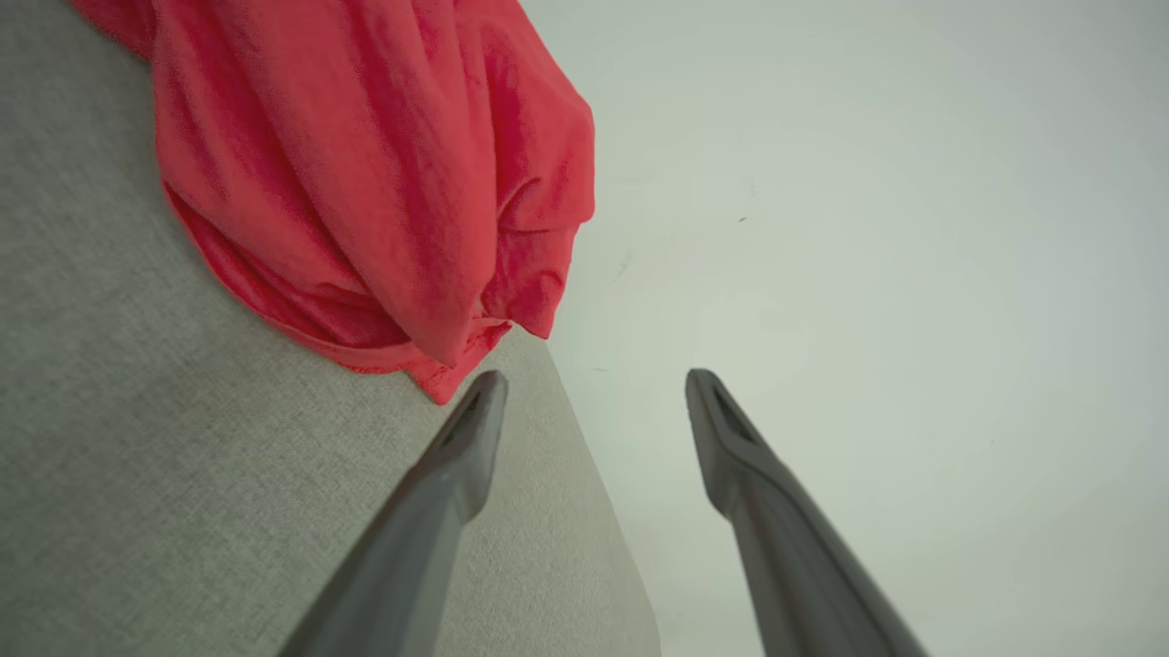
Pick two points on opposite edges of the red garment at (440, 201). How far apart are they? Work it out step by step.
Real size: about 13.0 cm
Opposite edges: (170, 201), (593, 201)
Apparent size = 593 - 170 = 423 px
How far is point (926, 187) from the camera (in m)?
0.51
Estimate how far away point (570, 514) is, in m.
0.34
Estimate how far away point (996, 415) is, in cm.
65.0
